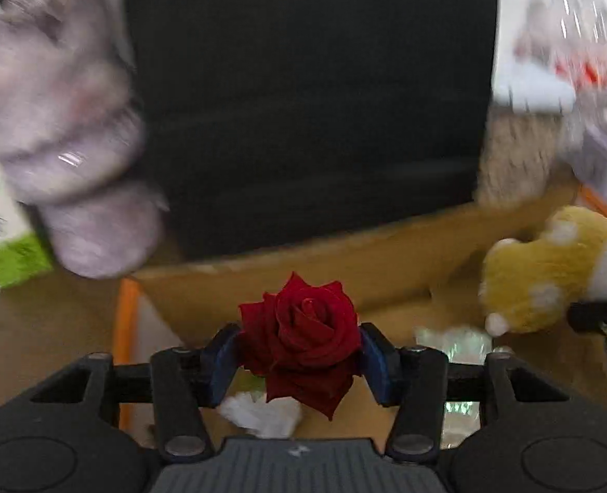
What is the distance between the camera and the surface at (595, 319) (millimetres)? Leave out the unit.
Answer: 163
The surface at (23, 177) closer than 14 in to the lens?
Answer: Yep
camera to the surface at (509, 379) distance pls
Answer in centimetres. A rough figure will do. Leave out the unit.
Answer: 8
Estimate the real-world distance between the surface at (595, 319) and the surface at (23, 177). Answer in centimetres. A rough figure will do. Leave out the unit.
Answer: 38
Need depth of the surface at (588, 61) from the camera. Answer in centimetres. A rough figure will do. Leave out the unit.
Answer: 31
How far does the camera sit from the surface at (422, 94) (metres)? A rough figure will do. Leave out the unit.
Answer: 0.25
